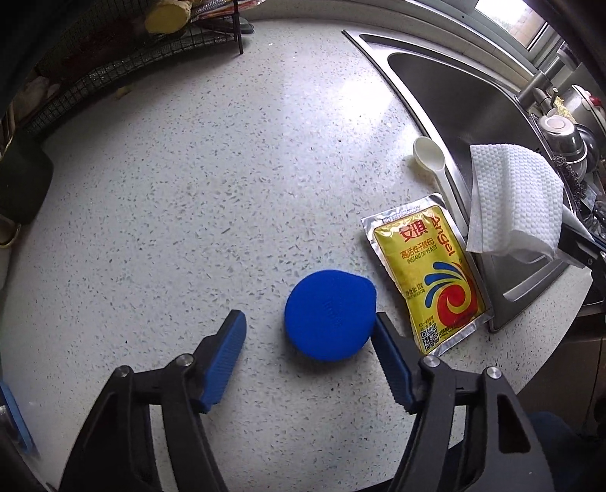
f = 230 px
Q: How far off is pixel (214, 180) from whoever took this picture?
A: 13.5 centimeters.
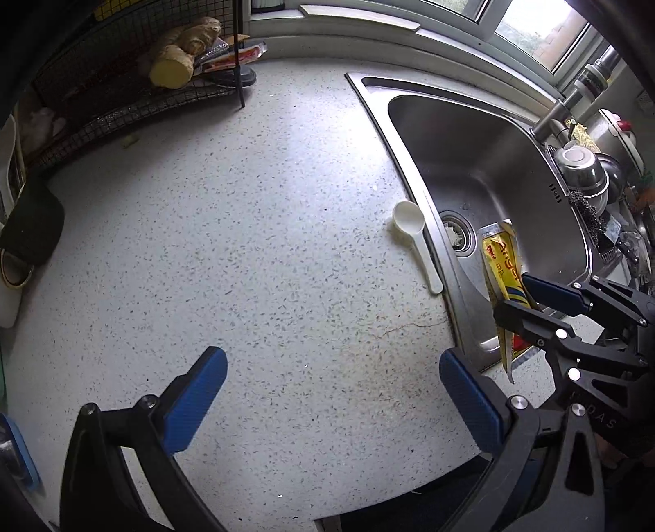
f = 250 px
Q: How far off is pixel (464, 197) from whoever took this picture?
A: 48.4 centimeters.
